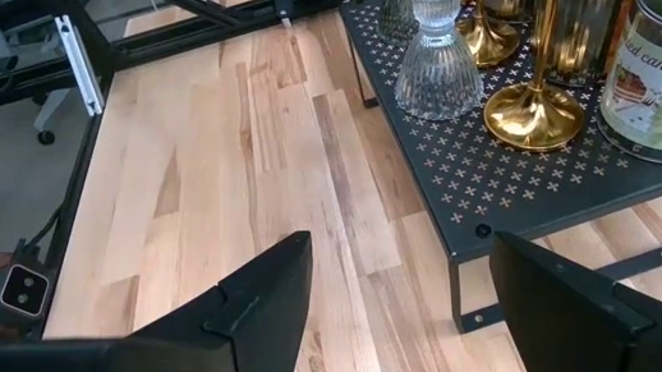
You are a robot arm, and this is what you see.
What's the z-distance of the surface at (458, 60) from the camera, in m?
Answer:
0.287 m
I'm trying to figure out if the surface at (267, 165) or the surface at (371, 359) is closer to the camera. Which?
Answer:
the surface at (371, 359)
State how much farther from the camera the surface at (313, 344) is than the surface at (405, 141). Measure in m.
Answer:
0.067 m
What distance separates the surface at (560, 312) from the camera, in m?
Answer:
0.071 m
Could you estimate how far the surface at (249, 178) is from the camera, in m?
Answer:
0.508 m
